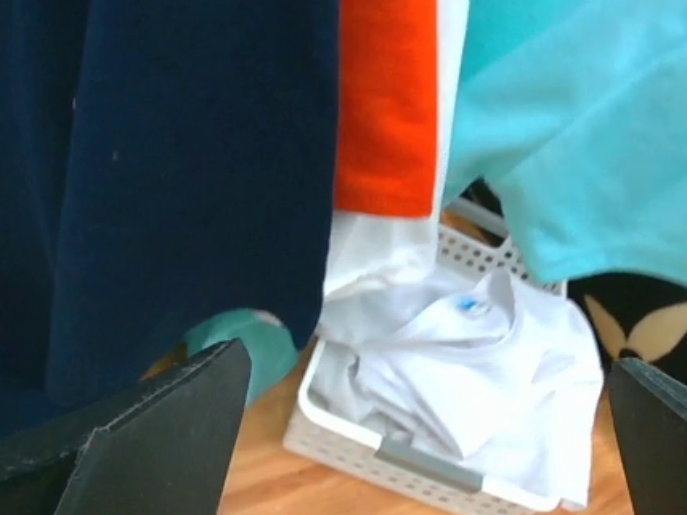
Along the horizontal axis, does the cloth located at x=657, y=50 sit right of the gripper? Write 1 for yes and 0 for no.
Answer:
1
To get the cloth located at x=657, y=50 over to the basket located at x=318, y=435, would it have to move closer to the camera or farther from the camera?
Answer:
Farther.
Which side of the gripper jaws is the basket located at x=318, y=435 on in the image, right or left?
Answer:
Left.
